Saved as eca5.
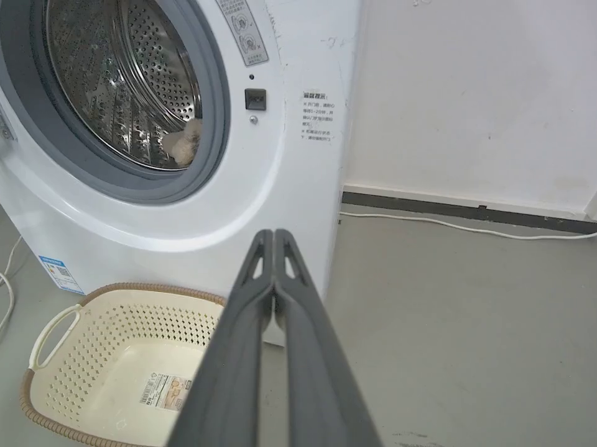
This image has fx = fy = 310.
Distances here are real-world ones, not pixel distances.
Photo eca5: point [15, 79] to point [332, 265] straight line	703mm
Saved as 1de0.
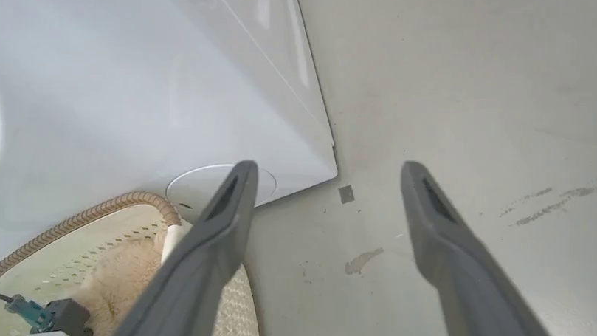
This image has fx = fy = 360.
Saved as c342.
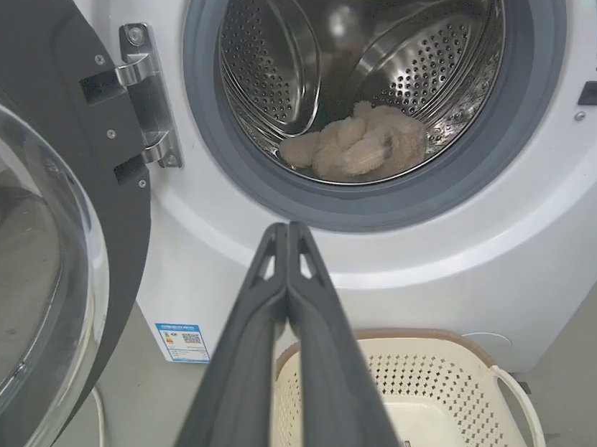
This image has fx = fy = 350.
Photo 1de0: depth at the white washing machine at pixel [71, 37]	208mm
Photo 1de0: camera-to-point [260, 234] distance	455mm
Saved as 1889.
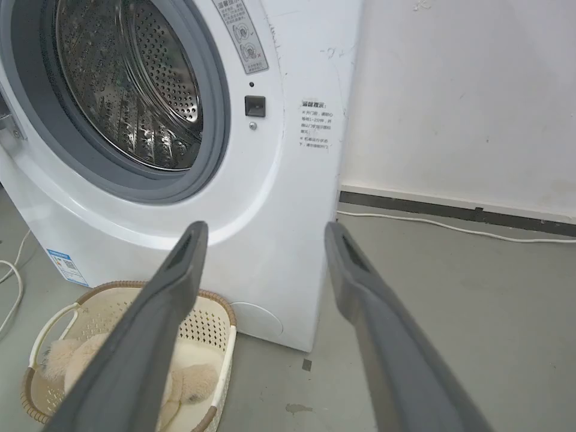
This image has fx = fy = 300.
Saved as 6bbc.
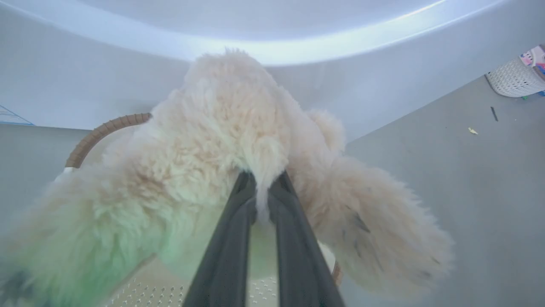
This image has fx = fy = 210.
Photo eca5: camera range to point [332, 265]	791mm
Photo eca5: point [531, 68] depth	685mm
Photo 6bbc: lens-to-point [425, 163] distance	562mm
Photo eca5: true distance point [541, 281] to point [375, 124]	548mm
